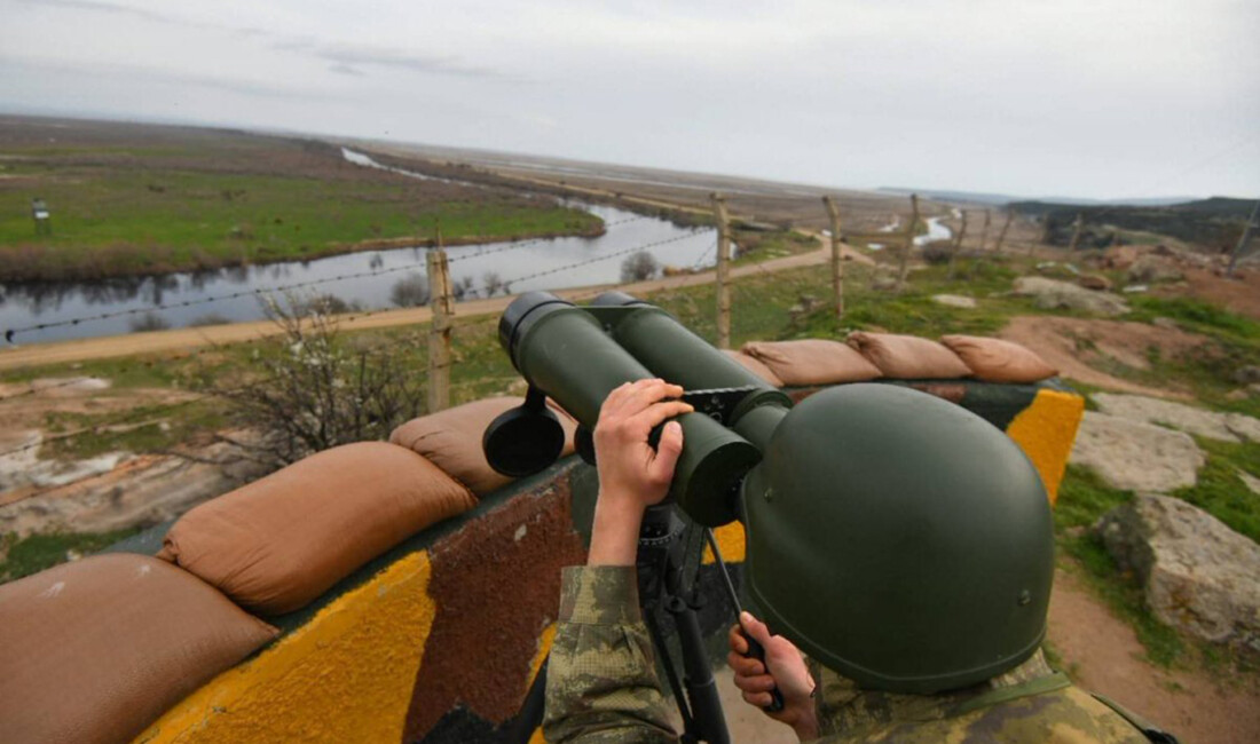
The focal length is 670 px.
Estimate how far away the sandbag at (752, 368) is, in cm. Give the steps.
Opposite edges: (728, 349), (782, 386)
True size ≈ 30.7 cm
Apparent size = √((782 − 728)² + (386 − 349)²) = 65 px
Distance = focal length × true size / apparent size = 670 × 30.7 / 65 = 316.4 cm
